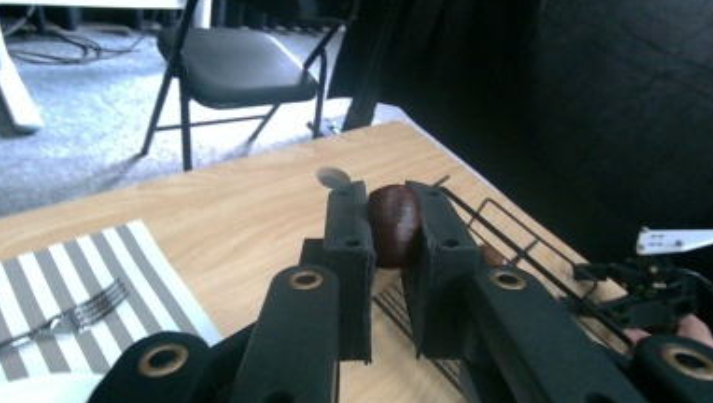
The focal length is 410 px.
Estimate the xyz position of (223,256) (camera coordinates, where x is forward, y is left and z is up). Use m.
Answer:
(0.412, 0.138, -0.057)

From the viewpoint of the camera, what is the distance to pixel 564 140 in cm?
130.1

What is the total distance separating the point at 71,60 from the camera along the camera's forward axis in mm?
1584

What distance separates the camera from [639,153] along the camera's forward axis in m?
1.167

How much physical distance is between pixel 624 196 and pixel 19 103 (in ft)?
6.308

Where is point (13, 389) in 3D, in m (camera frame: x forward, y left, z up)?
(0.258, 0.227, -0.124)

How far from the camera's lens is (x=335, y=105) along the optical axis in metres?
1.919

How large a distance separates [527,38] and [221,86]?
0.963 metres

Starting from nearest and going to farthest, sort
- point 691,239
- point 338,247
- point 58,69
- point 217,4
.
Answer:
1. point 338,247
2. point 691,239
3. point 58,69
4. point 217,4

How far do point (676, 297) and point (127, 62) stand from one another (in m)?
1.986

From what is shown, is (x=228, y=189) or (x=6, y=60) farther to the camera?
(x=6, y=60)

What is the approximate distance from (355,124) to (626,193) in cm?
96.6

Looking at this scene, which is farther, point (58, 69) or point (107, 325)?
point (58, 69)

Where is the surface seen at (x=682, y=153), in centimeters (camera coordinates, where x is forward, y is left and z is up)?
(110.2, -87.2, 12.7)

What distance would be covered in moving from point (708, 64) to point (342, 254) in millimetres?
1346

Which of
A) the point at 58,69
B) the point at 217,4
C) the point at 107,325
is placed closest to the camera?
the point at 107,325

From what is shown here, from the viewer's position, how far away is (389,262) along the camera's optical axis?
90 millimetres

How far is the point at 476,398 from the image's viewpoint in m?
0.069

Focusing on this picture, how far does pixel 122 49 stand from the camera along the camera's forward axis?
177.1 centimetres

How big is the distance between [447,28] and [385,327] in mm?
1347

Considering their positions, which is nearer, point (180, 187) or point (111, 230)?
point (111, 230)

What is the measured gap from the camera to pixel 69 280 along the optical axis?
0.341m

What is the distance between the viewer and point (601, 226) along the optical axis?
50.60 inches
